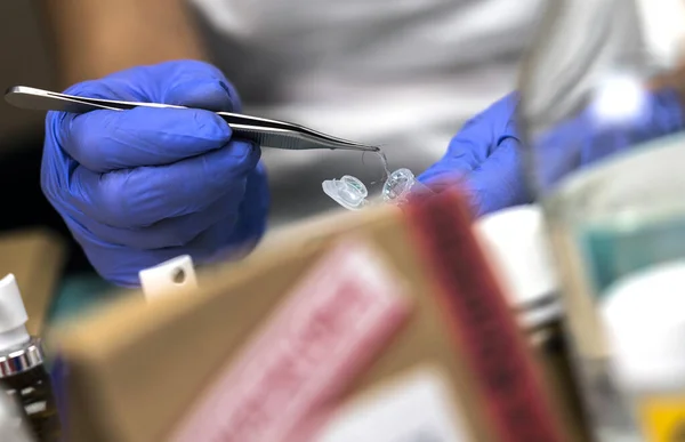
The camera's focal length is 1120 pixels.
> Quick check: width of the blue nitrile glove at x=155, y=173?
9.6 cm
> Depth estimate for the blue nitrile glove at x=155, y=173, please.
45.7 cm
